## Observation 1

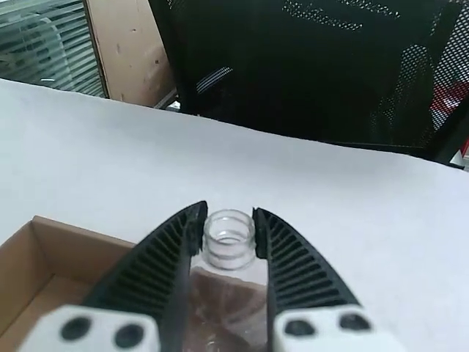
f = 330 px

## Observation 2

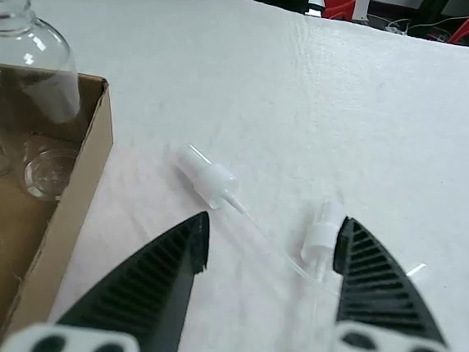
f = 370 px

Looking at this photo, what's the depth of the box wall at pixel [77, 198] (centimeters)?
approx. 18.1 cm

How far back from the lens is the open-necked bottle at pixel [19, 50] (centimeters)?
approx. 14.0 cm

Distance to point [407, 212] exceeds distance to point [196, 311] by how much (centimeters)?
approx. 6.2 cm

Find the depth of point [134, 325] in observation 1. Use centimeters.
approx. 7.5 cm

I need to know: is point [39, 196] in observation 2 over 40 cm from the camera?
no

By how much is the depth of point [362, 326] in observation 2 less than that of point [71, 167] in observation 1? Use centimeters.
23.2 cm

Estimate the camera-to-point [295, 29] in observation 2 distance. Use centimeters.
approx. 36.1 cm

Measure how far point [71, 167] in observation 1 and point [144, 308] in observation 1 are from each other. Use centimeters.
approx. 26.4 cm

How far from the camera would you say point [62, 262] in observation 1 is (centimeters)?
approx. 20.7 cm

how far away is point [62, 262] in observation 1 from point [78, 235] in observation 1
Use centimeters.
approx. 3.5 cm

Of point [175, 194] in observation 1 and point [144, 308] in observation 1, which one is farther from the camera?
point [175, 194] in observation 1

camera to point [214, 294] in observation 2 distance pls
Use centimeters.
approx. 19.5 cm

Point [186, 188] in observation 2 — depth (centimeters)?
approx. 23.0 cm

